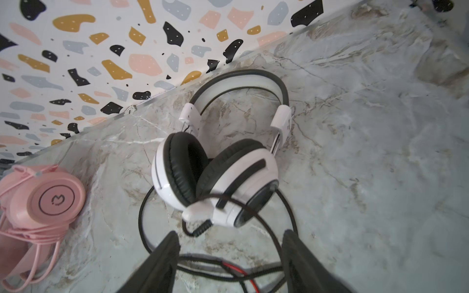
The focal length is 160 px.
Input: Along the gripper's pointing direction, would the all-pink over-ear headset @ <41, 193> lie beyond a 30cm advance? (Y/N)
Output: N.
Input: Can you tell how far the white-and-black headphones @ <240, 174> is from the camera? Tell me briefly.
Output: Depth: 15.3cm.
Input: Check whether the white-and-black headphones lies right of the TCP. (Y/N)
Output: Y.
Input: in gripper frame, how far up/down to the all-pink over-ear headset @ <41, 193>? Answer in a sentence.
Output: Move the gripper 11.6cm down.
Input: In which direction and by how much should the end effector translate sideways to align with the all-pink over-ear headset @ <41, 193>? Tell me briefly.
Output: Probably 33.2cm left.
